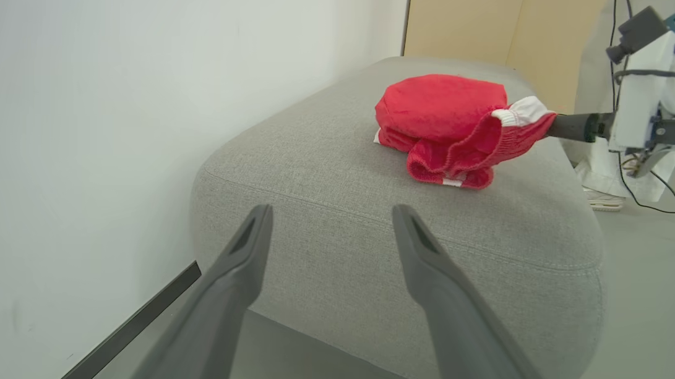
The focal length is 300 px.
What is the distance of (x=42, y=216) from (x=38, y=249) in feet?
0.14

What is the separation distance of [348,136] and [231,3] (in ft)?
1.14

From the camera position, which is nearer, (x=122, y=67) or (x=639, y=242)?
(x=122, y=67)

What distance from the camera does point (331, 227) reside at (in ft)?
1.11

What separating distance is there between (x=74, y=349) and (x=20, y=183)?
0.899 ft

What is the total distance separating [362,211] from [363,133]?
0.15m

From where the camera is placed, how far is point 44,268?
0.38m

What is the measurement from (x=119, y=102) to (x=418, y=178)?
0.41m

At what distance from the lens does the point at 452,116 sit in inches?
11.94

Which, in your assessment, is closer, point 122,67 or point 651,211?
point 122,67

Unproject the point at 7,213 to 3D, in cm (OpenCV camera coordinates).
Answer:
(-37.8, 2.8, 32.6)

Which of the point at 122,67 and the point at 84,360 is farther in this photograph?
the point at 84,360

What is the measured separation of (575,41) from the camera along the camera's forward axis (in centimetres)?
146.8

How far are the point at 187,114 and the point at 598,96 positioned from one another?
1.07 meters

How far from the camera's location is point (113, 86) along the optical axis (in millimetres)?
392

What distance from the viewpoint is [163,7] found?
41.6 cm

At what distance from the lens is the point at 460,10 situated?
63.91 inches

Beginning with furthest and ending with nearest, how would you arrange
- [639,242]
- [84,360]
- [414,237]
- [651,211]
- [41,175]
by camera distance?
[651,211]
[639,242]
[84,360]
[41,175]
[414,237]

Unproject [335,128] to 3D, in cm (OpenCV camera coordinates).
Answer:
(-0.3, -9.2, 45.2)

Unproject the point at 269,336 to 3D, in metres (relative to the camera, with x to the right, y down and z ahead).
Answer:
(-0.121, 0.259, 0.545)

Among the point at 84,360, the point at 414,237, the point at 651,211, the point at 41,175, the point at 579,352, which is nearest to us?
the point at 414,237

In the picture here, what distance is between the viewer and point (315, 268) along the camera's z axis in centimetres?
35.1

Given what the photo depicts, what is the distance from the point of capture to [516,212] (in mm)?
310
